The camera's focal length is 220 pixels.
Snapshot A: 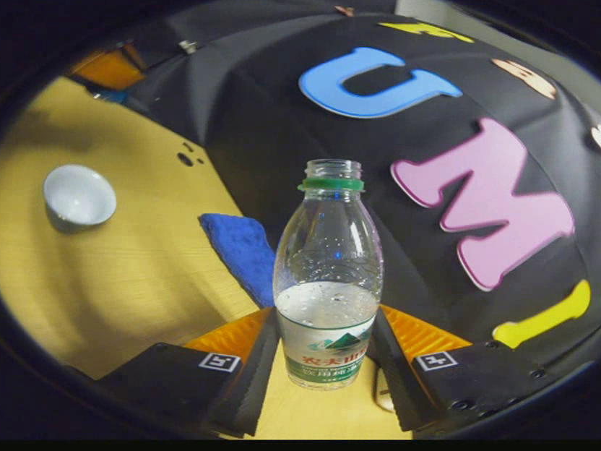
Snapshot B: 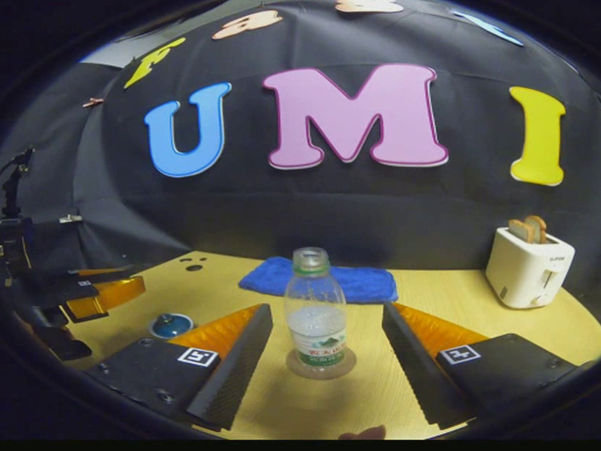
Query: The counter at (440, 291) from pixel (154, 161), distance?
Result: It's about 34.8 inches.
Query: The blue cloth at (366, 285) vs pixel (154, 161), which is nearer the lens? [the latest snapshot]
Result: The blue cloth at (366, 285) is closer.
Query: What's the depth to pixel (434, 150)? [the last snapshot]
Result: Its depth is about 14.0 inches.
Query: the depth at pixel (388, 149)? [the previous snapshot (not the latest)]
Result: It's about 15.6 inches away.
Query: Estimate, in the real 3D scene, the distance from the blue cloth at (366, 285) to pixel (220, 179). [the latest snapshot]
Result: Best guess: 18.3 inches.
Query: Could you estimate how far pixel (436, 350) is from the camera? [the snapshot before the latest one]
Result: Approximately 2.7 inches.
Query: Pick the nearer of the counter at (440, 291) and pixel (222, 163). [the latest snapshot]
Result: The counter at (440, 291) is closer to the camera.
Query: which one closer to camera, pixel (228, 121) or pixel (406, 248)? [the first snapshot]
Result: It's pixel (406, 248).
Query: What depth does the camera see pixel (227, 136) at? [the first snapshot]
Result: It's about 22.0 inches away.
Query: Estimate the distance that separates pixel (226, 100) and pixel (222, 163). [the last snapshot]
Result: Somewhere around 7.7 inches.
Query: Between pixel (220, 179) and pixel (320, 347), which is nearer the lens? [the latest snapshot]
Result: Pixel (320, 347) is nearer the lens.
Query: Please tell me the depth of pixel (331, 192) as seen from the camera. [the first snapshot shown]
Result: The camera is 4.4 inches from pixel (331, 192).
